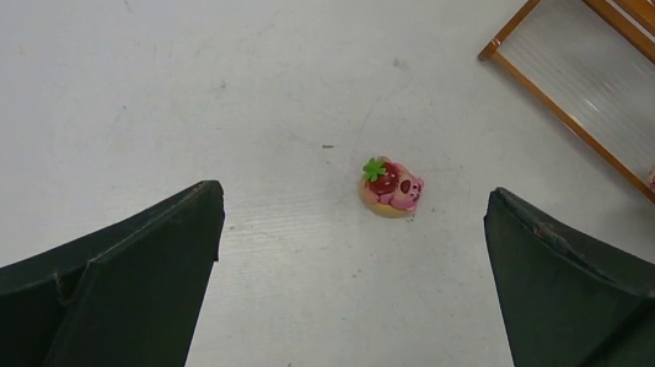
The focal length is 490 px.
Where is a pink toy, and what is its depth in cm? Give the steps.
Location: (388, 189)
Endpoints: (363, 177), (416, 202)
Apparent size = sqrt((416 - 363)**2 + (202 - 177)**2) = 59 px
Real size ~ 5.9 cm
Distance = focal length * real size / apparent size = 490 * 5.9 / 59 = 49.0 cm
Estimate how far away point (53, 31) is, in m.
0.476
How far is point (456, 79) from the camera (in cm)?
55.8
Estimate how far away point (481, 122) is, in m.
0.547
